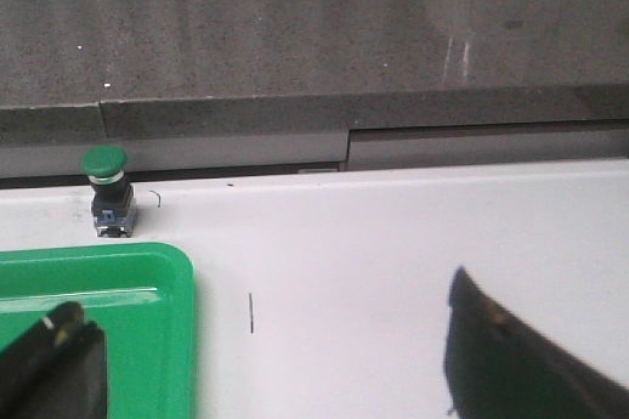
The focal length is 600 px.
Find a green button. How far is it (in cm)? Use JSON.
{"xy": [105, 160], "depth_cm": 49.2}
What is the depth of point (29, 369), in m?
0.088
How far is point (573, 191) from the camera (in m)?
0.567
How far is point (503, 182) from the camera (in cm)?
57.9
